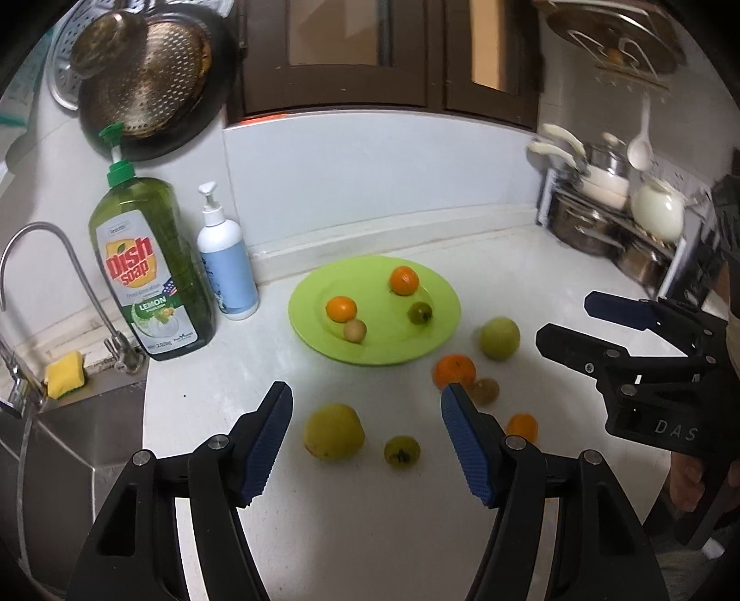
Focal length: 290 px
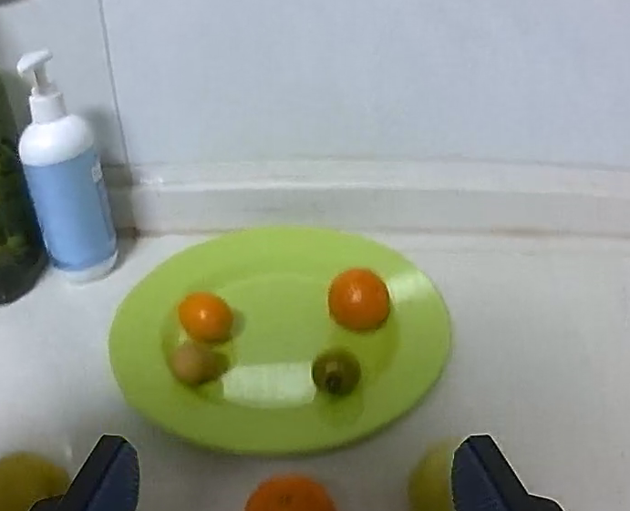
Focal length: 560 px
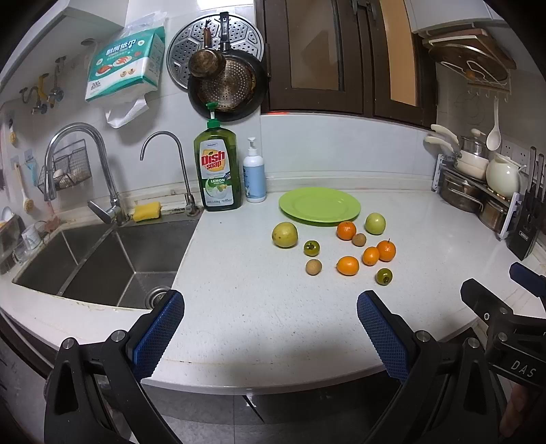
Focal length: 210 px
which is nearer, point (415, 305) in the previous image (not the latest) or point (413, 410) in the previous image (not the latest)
point (413, 410) in the previous image (not the latest)
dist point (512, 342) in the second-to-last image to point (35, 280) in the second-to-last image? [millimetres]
378 mm
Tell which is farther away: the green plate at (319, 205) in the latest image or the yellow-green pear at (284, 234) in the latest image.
the green plate
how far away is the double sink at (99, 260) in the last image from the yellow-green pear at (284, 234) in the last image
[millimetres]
556 mm
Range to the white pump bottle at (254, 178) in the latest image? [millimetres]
562 mm
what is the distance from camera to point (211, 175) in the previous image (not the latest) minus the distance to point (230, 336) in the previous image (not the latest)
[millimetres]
109 mm
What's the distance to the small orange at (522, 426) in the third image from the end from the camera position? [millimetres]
211 mm
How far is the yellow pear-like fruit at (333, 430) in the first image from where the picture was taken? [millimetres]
202 mm
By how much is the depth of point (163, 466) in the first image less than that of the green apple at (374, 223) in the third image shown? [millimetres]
359 mm
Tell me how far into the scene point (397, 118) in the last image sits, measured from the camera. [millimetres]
617 mm
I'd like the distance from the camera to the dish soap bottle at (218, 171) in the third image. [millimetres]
507 mm
